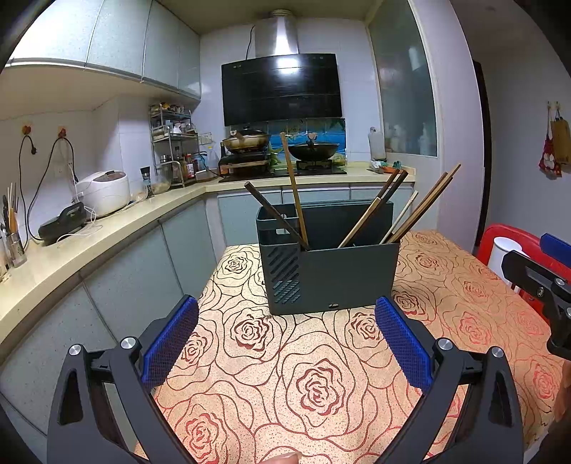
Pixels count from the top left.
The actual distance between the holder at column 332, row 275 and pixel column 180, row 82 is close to one hundred fifty-five centimetres.
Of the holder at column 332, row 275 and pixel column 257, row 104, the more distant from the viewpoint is pixel column 257, row 104.
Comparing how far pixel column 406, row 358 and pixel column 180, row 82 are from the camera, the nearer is pixel column 406, row 358.
